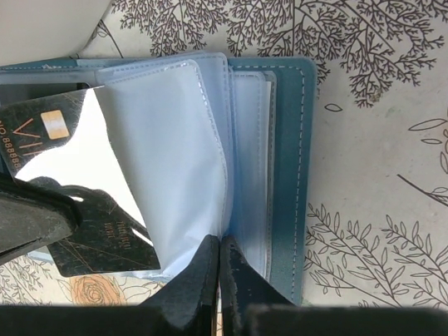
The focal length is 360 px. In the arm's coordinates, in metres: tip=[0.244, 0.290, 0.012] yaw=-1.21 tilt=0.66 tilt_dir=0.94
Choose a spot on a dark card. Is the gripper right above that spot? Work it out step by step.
Dark card: pixel (45, 129)
Where the gripper would land: (227, 234)
Gap right in the image ≈ -0.072 m
Gap up in the image ≈ 0.045 m
Image right, in the arm's axes = (cos(yaw), sin(yaw)) = (cos(-1.21), sin(-1.21)) = (0.353, -0.936)
Image up, in the arm's axes = (-sin(yaw), cos(yaw)) = (0.936, 0.353)
Move = gap right · image right + gap up · image up = -0.072 · (0.353, -0.936) + 0.045 · (0.936, 0.353) = (0.017, 0.083) m
Goal = tip + move = (0.244, 0.290) + (0.017, 0.083) = (0.261, 0.373) m
Distance to move = √(0.017² + 0.083²) = 0.085 m
Lined up (within 0.02 m)? 0.085 ≥ 0.02, so no
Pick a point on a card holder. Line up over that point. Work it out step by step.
Card holder: pixel (286, 161)
Where the gripper would land: (227, 234)
Gap right in the image ≈ 0.025 m
Gap up in the image ≈ 0.034 m
Image right, in the arm's axes = (cos(yaw), sin(yaw)) = (cos(-1.21), sin(-1.21)) = (0.353, -0.936)
Image up, in the arm's axes = (-sin(yaw), cos(yaw)) = (0.936, 0.353)
Move = gap right · image right + gap up · image up = 0.025 · (0.353, -0.936) + 0.034 · (0.936, 0.353) = (0.041, -0.011) m
Goal = tip + move = (0.244, 0.290) + (0.041, -0.011) = (0.285, 0.279) m
Distance to move = √(0.041² + (-0.011)²) = 0.042 m
Lined up to begin with (within 0.02 m)? 0.042 ≥ 0.02, so no
